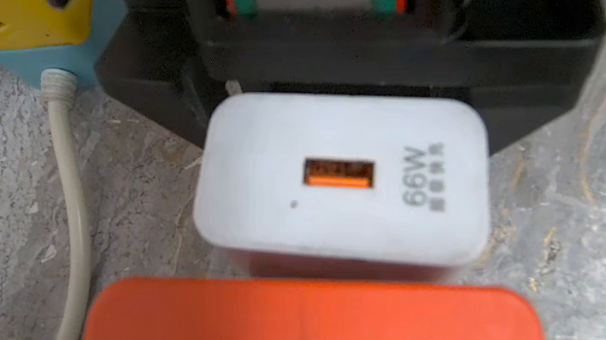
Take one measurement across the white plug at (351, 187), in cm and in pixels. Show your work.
Actual size ≈ 4.7 cm
Opposite edges: (198, 182), (488, 192)
Size in pixels = √((488 − 198)² + (192 − 182)²) = 290 px
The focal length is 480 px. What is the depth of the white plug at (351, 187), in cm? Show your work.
Distance = focal length × actual size / size in pixels = 480 × 4.7 / 290 = 7.8 cm
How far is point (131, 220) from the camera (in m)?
0.19
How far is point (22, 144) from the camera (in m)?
0.20
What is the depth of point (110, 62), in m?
0.10
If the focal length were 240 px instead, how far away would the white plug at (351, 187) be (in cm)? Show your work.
Distance = focal length × actual size / size in pixels = 240 × 4.7 / 290 = 3.9 cm
